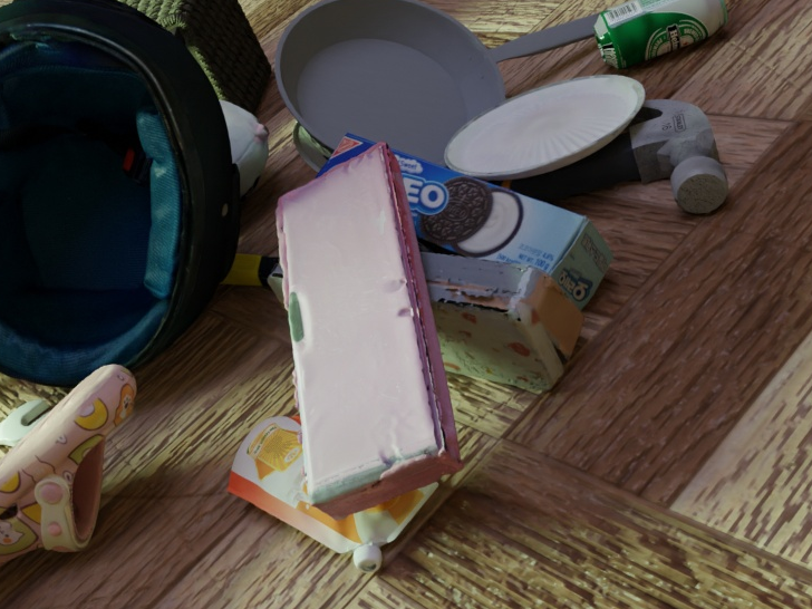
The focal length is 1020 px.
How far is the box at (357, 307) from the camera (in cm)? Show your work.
Endpoints: (336, 164), (383, 502)
Real span ≈ 20.5 cm
Span in pixels = √((383 - 336)² + (502 - 164)²) = 341 px
Distance from the camera = focal length × real span / span in pixels = 1020 × 20.5 / 341 = 61.3 cm
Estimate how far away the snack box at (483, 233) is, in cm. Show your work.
Endpoints: (331, 157), (607, 272)
Real span ≈ 21.0 cm
Span in pixels = √((607 - 331)² + (272 - 157)²) = 299 px
Distance from the camera = focal length × real span / span in pixels = 1020 × 21.0 / 299 = 71.6 cm
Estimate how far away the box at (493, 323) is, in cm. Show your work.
Endpoints: (433, 317), (584, 317)
Real span ≈ 9.9 cm
Span in pixels = 584 - 433 = 151 px
Distance from the camera = focal length × real span / span in pixels = 1020 × 9.9 / 151 = 66.9 cm
